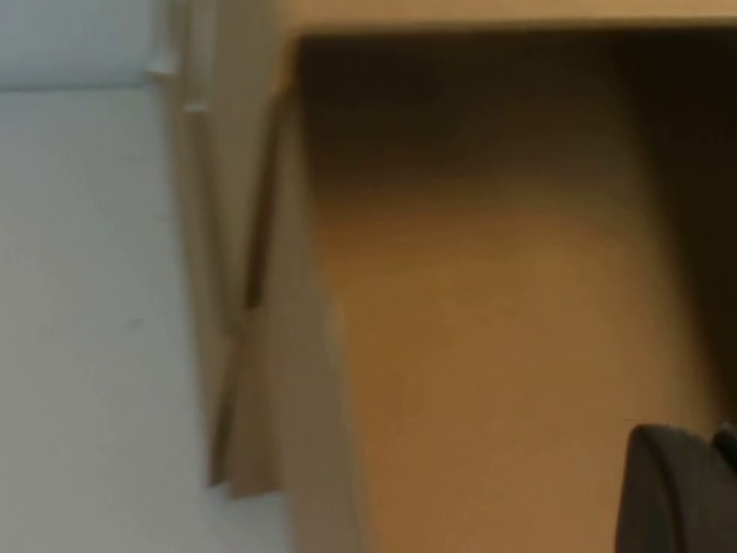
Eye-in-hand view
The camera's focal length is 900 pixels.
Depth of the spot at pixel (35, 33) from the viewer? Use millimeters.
about 516 mm
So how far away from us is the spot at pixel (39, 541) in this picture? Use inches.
about 15.5 in
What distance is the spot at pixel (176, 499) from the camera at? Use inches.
about 16.4 in
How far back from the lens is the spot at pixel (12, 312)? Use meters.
about 0.457 m
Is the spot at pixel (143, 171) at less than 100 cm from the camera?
yes
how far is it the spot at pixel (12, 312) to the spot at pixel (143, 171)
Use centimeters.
about 11.9 cm
